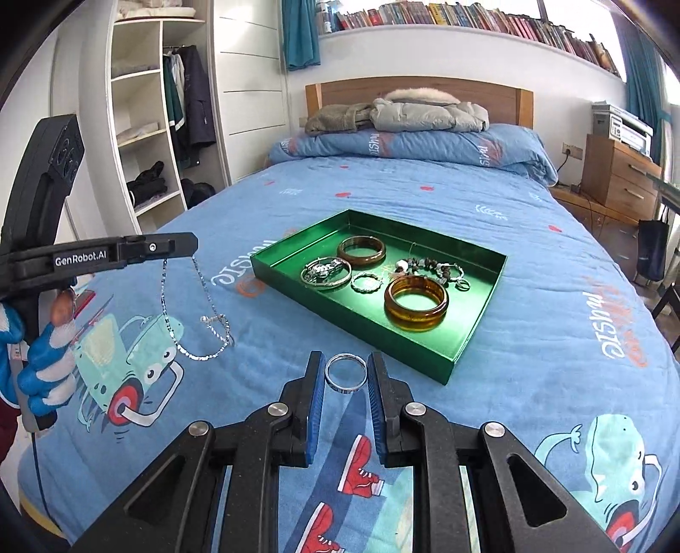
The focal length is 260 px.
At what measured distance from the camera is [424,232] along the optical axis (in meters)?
0.396

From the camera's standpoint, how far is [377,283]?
340mm

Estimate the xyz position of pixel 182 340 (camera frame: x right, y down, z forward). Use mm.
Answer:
(-208, 64, 283)

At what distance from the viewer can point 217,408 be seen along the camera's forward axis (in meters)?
0.213

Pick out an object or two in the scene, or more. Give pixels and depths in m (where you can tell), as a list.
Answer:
- chain (194, 314)
- small twisted ring (366, 282)
- charm (324, 272): 0.353 m

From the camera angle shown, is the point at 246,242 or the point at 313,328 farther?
the point at 246,242

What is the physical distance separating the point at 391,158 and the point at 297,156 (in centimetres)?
52.4

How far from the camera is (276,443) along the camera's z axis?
0.206 feet

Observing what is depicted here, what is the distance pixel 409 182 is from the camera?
2.543 feet

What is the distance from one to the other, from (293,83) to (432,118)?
4.105 ft

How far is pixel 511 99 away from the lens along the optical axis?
1050 mm

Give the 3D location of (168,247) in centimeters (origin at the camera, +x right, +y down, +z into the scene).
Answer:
(-12.4, -3.0, 15.0)

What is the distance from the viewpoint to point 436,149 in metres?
1.065

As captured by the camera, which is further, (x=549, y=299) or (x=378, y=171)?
(x=378, y=171)

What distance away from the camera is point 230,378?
0.238 meters

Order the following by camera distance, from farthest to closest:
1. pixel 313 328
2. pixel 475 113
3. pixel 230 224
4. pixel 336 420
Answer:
pixel 475 113
pixel 230 224
pixel 313 328
pixel 336 420

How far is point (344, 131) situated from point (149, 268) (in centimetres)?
116.8

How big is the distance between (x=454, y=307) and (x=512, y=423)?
6.12 inches
